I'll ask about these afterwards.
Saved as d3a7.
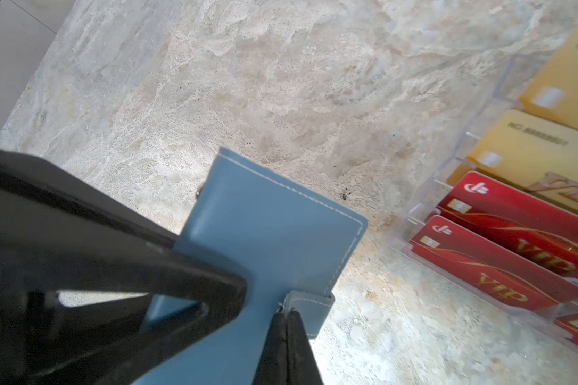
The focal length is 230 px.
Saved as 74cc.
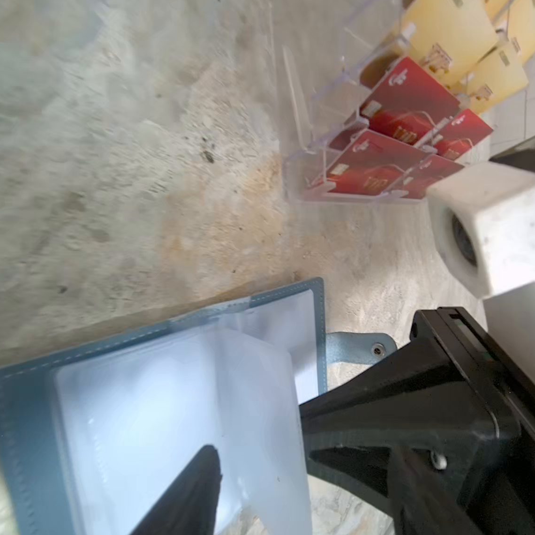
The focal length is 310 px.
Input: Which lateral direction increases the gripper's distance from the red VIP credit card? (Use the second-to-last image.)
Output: left
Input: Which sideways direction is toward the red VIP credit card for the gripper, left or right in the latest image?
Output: right
